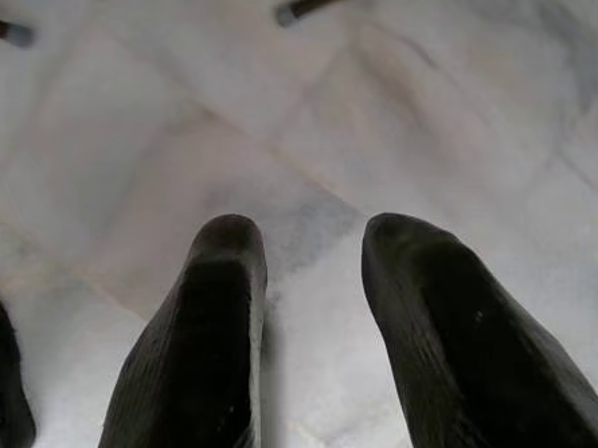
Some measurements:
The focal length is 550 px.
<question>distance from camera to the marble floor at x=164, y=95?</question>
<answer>66.0 centimetres</answer>
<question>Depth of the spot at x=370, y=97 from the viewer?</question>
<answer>68.5 centimetres</answer>
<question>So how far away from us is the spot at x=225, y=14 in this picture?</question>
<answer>67.3 centimetres</answer>
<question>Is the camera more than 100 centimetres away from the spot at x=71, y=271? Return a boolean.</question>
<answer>False</answer>
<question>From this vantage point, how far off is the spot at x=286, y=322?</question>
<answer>66.0 centimetres</answer>
